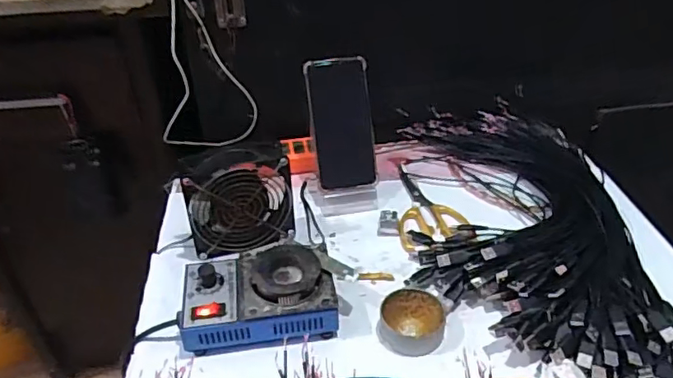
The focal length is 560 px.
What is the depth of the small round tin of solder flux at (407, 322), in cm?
56.2
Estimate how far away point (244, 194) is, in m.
0.617
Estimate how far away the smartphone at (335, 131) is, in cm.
71.8
